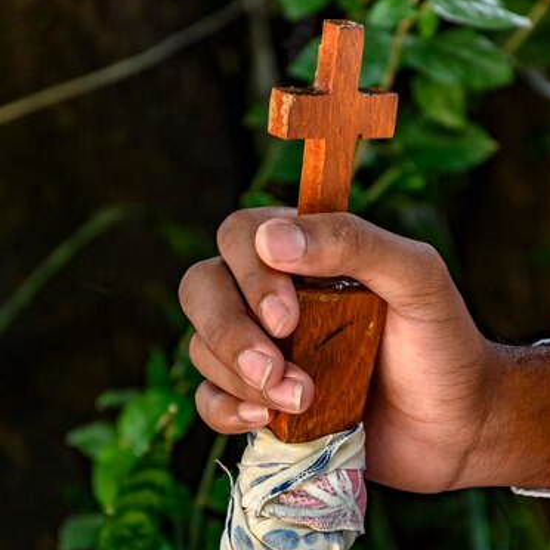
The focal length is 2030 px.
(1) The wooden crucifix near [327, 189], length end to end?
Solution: ~14.1cm
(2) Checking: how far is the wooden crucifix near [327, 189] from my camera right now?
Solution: ~70.0cm
